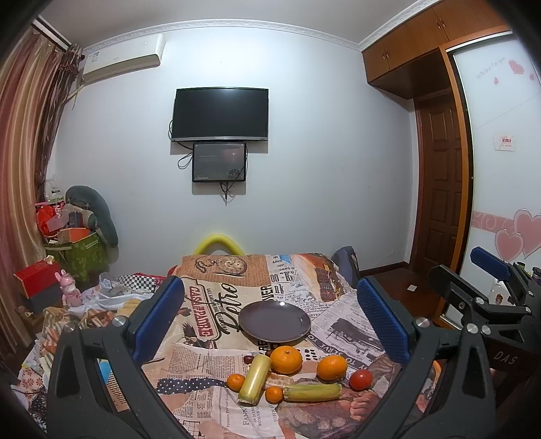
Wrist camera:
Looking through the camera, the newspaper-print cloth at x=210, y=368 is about 0.33 m away.
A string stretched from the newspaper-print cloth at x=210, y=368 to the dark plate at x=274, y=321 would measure 0.23 m.
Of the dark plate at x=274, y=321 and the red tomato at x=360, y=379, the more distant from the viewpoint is the dark plate.
